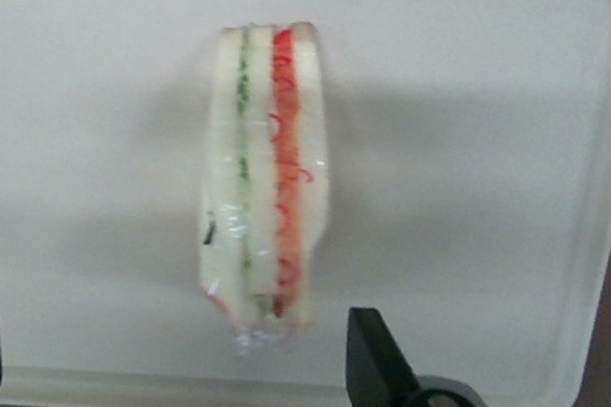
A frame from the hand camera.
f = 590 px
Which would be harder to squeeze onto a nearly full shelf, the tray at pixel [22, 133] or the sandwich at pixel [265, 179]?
the tray
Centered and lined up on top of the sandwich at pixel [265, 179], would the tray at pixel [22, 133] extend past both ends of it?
yes
